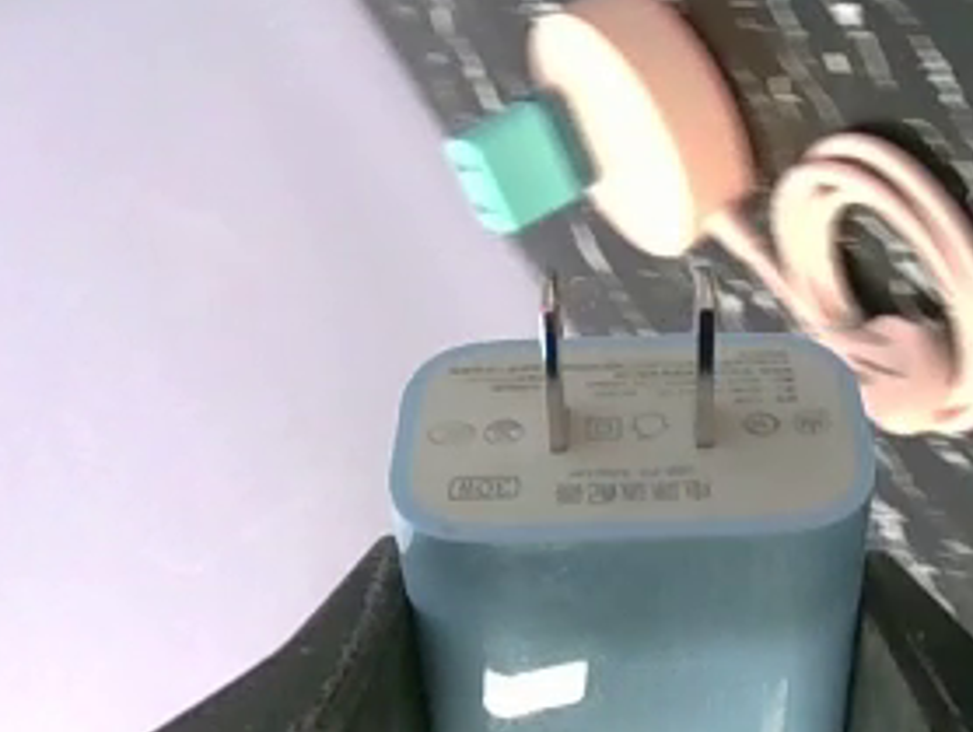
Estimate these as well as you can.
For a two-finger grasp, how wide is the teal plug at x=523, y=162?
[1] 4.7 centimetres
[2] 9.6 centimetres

1

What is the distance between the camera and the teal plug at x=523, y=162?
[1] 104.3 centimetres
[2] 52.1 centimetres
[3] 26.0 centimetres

2

